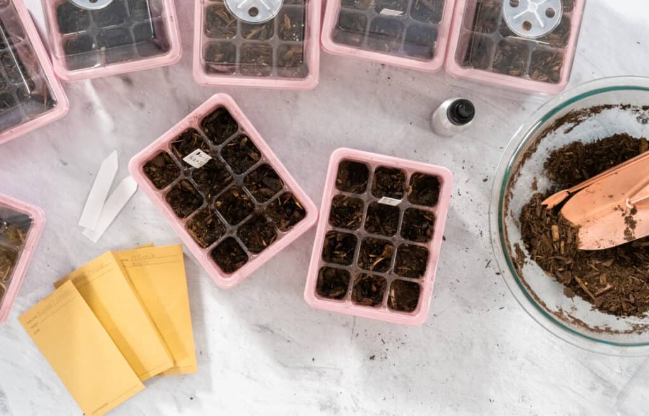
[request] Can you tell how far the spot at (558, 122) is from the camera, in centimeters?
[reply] 73.5 cm
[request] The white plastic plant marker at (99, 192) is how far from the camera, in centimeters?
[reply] 77.7 cm
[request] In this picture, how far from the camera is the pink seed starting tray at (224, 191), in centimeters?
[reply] 74.3 cm
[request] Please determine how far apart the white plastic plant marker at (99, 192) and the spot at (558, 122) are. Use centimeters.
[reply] 53.2 cm
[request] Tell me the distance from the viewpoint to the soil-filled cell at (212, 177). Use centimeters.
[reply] 74.4 cm
